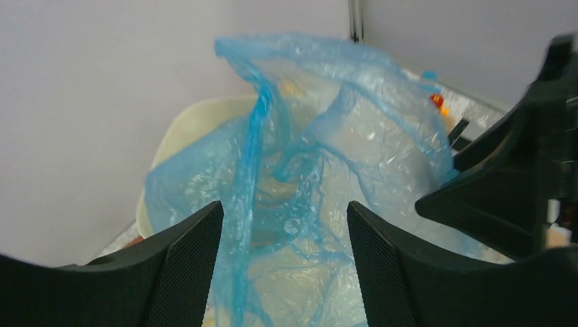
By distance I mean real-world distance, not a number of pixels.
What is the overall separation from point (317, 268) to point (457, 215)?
125 millimetres

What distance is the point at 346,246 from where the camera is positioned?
10.33 inches

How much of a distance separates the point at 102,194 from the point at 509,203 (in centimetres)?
62.9

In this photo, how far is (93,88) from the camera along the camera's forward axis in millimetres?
447

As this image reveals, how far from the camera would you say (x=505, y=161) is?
14.9 cm

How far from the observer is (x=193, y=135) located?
40.9 cm

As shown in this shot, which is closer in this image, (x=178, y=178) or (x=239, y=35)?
(x=178, y=178)

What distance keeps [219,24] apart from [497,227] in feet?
1.734

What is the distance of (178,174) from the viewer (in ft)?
0.912

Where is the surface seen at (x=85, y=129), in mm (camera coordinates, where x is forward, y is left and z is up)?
(473, 334, 62)

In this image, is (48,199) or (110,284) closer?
(110,284)

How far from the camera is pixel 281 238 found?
275mm

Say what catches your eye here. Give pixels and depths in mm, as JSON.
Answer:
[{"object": "bag", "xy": [320, 170], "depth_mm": 280}]

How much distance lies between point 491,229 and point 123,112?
538 millimetres

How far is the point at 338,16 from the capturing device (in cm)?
73.2

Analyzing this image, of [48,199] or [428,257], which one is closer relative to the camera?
[428,257]

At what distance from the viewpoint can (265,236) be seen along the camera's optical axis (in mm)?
277

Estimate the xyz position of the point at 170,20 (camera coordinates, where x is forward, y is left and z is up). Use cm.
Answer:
(47.0, 19.4, 23.6)
